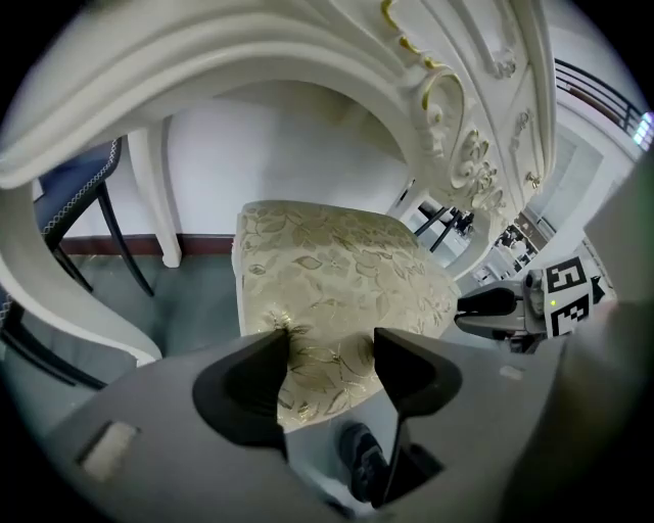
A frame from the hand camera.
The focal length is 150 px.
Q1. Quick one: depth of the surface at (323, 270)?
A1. approximately 11.5 centimeters

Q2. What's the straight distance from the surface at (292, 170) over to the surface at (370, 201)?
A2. approximately 36.3 centimeters

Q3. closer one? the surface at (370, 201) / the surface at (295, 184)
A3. the surface at (295, 184)

